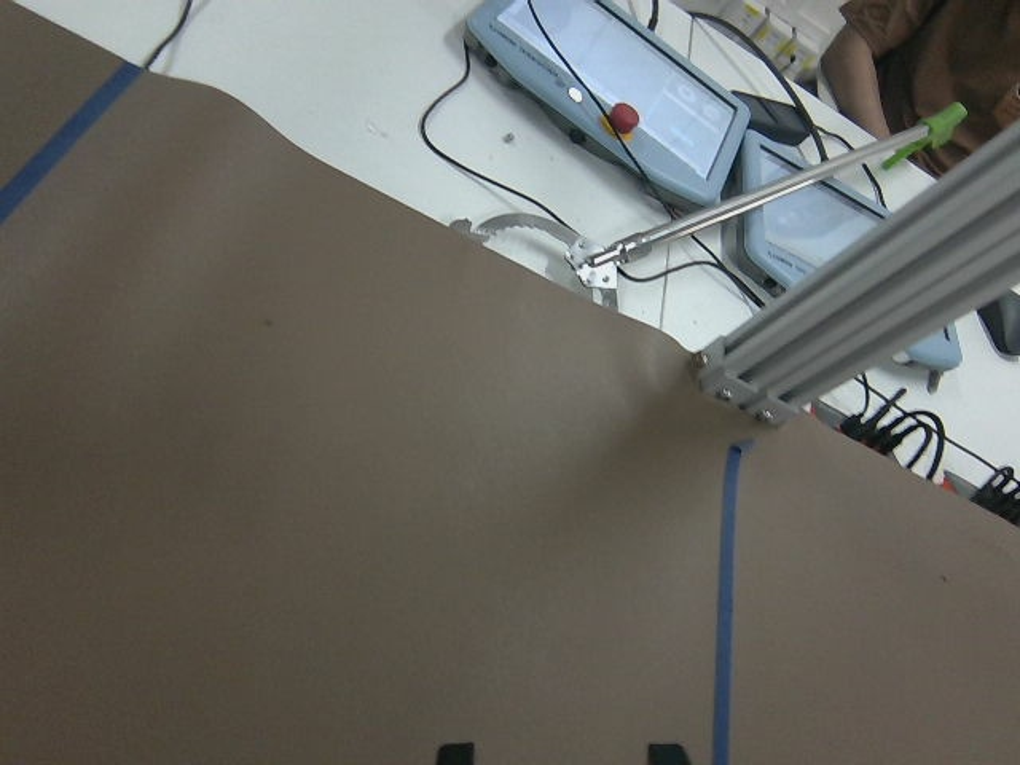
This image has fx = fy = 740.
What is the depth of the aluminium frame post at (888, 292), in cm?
37.3
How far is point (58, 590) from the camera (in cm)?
25.9
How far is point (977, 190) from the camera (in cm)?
32.2
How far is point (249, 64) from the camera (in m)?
0.531
